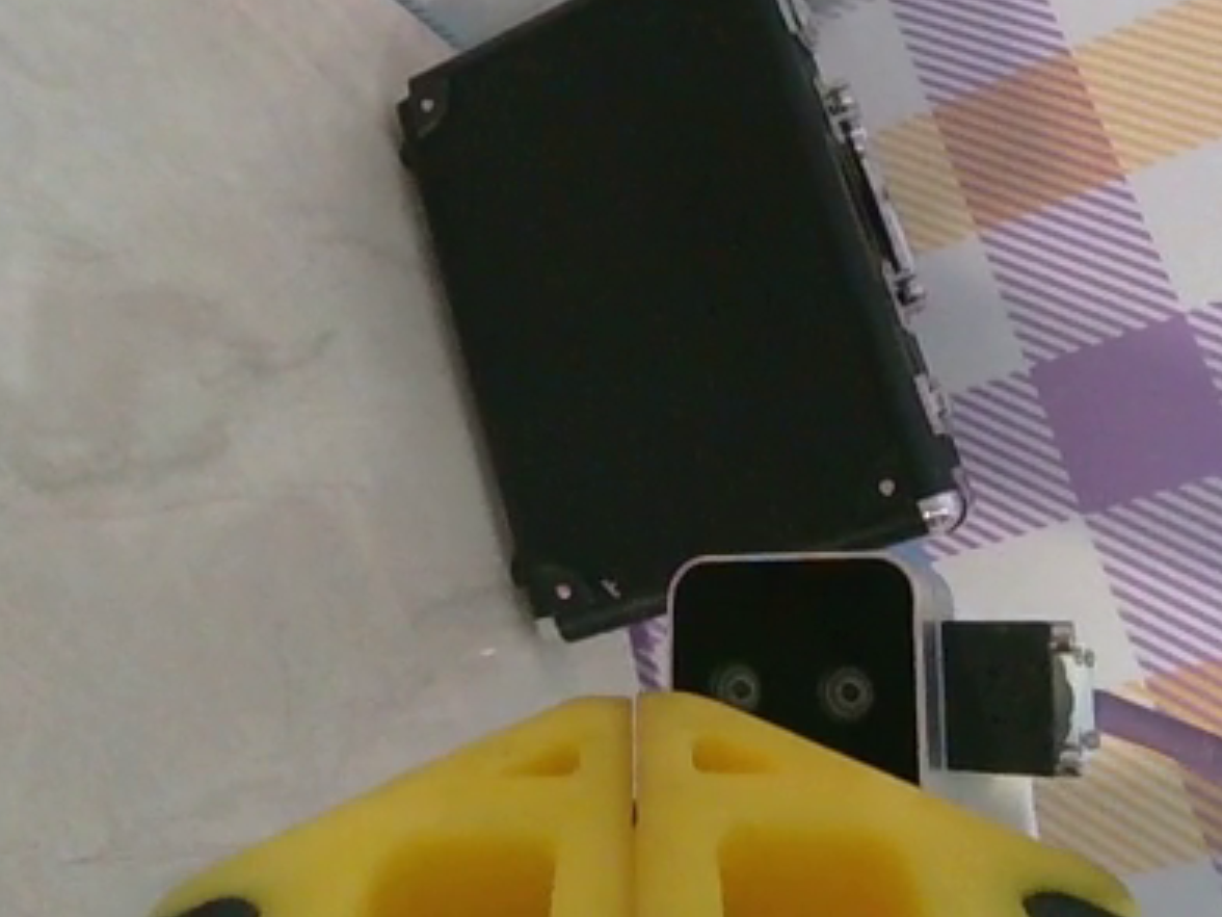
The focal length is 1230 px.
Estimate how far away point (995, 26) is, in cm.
75.5
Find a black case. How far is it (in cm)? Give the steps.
Pixel: (674, 260)
Edge pixels: (459, 336), (889, 219)
Size in the image = √((889 − 459)² + (336 − 219)²) = 446 px
Real size ≈ 21.5 cm
Depth = focal length × real size ÷ size in the image = 1230 × 21.5 ÷ 446 = 59.3 cm
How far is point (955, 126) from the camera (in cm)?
75.0
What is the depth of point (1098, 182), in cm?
70.5
